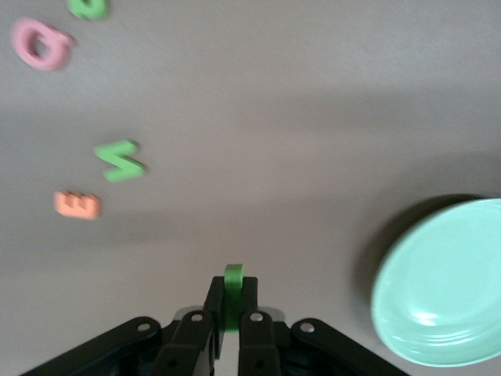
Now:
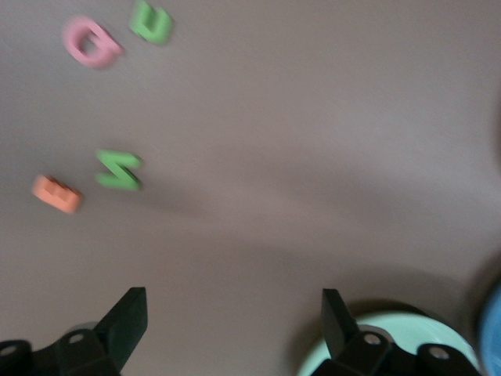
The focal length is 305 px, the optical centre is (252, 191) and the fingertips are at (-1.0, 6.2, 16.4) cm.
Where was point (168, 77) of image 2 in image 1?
[127, 48]
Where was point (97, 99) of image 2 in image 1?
[72, 99]
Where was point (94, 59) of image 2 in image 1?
[51, 60]
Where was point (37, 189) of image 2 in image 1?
[59, 207]
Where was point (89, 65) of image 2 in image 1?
[49, 67]
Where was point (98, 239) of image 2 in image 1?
[130, 234]
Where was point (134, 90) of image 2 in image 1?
[101, 75]
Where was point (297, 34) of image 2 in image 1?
out of view
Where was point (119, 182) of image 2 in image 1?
[125, 173]
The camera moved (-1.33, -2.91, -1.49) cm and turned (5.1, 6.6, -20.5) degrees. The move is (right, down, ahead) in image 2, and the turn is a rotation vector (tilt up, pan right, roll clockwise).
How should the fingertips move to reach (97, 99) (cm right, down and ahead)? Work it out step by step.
Same point in image 1: (72, 99)
Lens distortion: small
With the camera's turn undone = (72, 99) rotated by (-5.1, -6.6, 20.5) degrees = (71, 57)
Parallax in y = 57 − 99 = -42 px
Pixels from centre = 57 − 191 = -134 px
Depth = (focal length × move down − pixels from centre × move ahead) ÷ parallax = (305 × (-2.91) − (-134) × (-1.49)) ÷ (-42) = (-887.55 − 199.66) ÷ (-42) = -1087.21 ÷ (-42) = 25.9 cm
Right of the camera ≈ -13.3 cm
Down from the camera ≈ -7.9 cm
From the fingertips = (right, down, depth) − fingertips = (-13.3, -7.9, 25.9) − (-1.0, 6.2, 16.4) = (-12.3, -14.1, 9.5) cm
Between the fingers? no
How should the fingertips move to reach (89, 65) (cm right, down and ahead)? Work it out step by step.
Same point in image 1: (49, 67)
Lens distortion: small
With the camera's turn undone = (49, 67) rotated by (-5.1, -6.6, 20.5) degrees = (61, 18)
Parallax in y = 18 − 65 = -47 px
Pixels from centre = 18 − 191 = -173 px
Depth = (focal length × move down − pixels from centre × move ahead) ÷ parallax = (305 × (-2.91) − (-173) × (-1.49)) ÷ (-47) = (-887.55 − 257.77) ÷ (-47) = -1145.32 ÷ (-47) = 24.4 cm
Right of the camera ≈ -13.2 cm
Down from the camera ≈ -10.3 cm
From the fingertips = (right, down, depth) − fingertips = (-13.2, -10.3, 24.4) − (-1.0, 6.2, 16.4) = (-12.2, -16.5, 8.0) cm
Between the fingers? no
